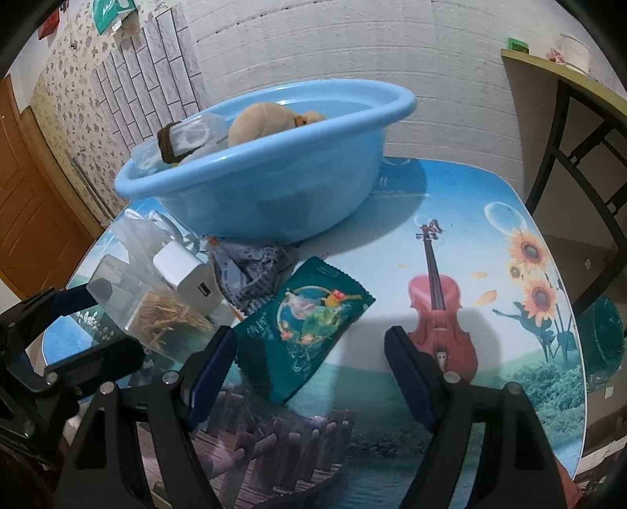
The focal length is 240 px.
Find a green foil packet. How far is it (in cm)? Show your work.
Pixel: (305, 329)
Opposite edges: (269, 301), (327, 356)
Span in pixels = √((327 - 269)² + (356 - 301)²) = 80 px
Actual span ≈ 4.5 cm
Distance from the camera = focal length · actual span / span in pixels = 240 · 4.5 / 80 = 13.5 cm
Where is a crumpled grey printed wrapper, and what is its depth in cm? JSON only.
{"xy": [250, 278], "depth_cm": 14.2}
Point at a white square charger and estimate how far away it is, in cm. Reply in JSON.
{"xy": [187, 278], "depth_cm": 12.9}
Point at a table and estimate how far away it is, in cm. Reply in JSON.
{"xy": [508, 352], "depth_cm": 9.9}
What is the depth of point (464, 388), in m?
0.062
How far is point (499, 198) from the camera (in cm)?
18.3
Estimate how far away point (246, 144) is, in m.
0.084
